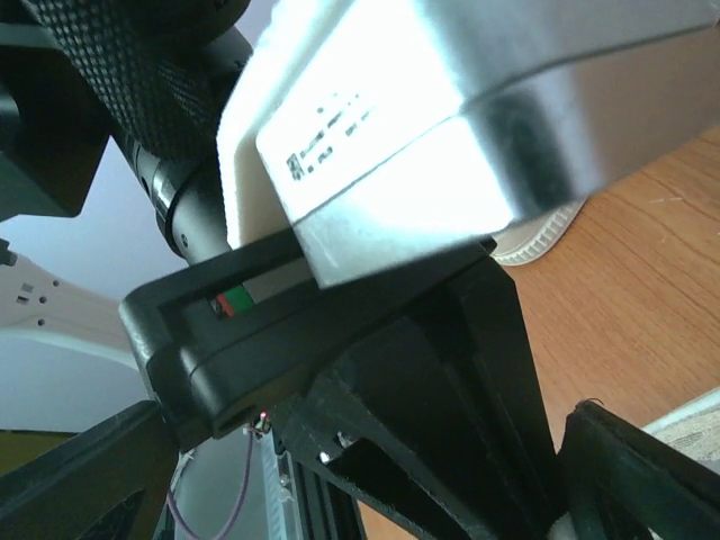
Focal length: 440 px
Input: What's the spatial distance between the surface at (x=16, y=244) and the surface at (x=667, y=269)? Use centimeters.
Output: 83.9
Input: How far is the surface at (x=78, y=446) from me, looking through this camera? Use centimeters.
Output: 6.8
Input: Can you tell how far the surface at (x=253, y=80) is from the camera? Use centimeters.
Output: 6.1
